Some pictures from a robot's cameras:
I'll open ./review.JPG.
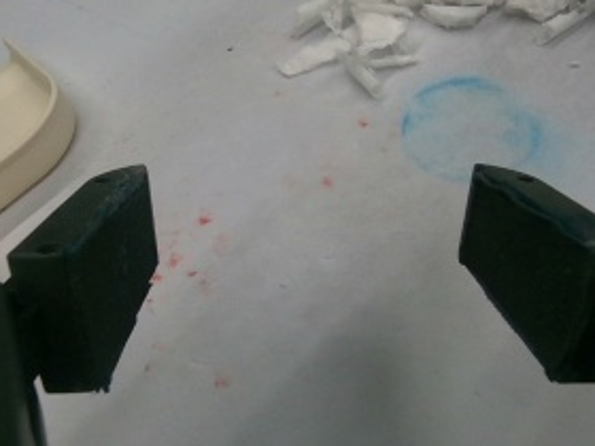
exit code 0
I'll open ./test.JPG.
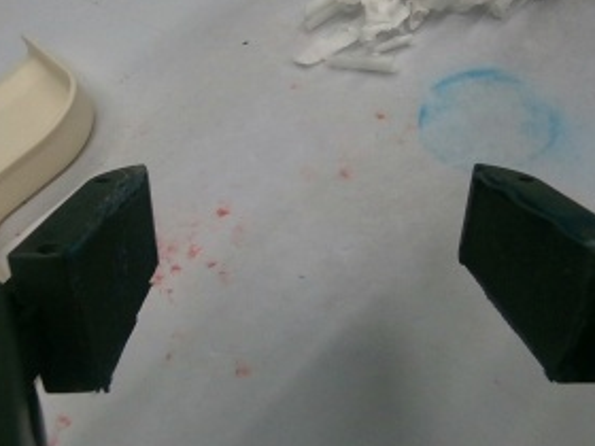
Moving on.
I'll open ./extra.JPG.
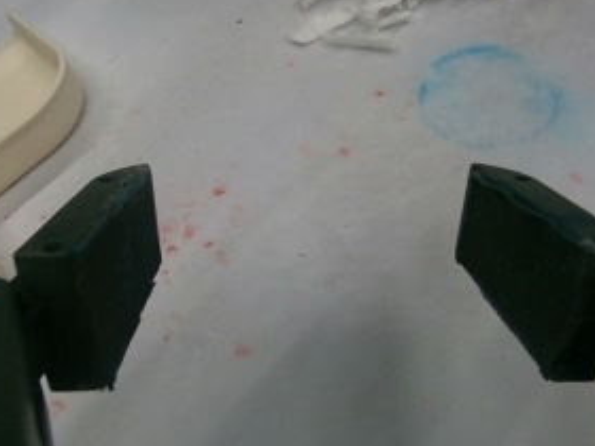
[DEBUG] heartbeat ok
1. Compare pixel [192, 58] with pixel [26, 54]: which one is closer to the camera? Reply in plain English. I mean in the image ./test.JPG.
Pixel [192, 58] and pixel [26, 54] differ in depth, and the closer of them is pixel [192, 58].
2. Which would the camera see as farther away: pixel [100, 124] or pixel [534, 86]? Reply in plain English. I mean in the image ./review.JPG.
Between pixel [100, 124] and pixel [534, 86], the one lying at greater depth is pixel [100, 124].
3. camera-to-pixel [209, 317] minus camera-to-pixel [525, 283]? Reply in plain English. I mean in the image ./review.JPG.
Seen from the camera, pixel [209, 317] lies further off than pixel [525, 283] by about 0.058 metres.
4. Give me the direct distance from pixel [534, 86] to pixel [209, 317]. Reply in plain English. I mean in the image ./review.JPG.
Taking depth into account, pixel [534, 86] and pixel [209, 317] are 0.140 metres apart.
